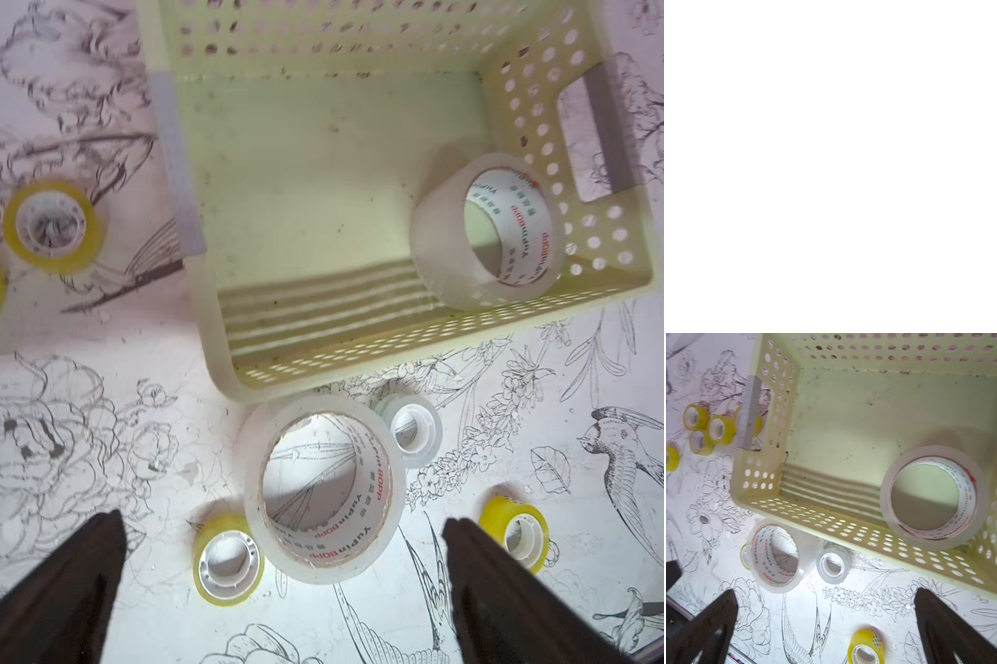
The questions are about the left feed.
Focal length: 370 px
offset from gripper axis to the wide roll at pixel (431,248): Right: 10.5 cm, up: 1.5 cm
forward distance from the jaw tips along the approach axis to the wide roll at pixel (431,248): 19.7 cm
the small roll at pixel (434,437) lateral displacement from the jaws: Right: 10.5 cm
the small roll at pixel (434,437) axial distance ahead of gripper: 13.4 cm
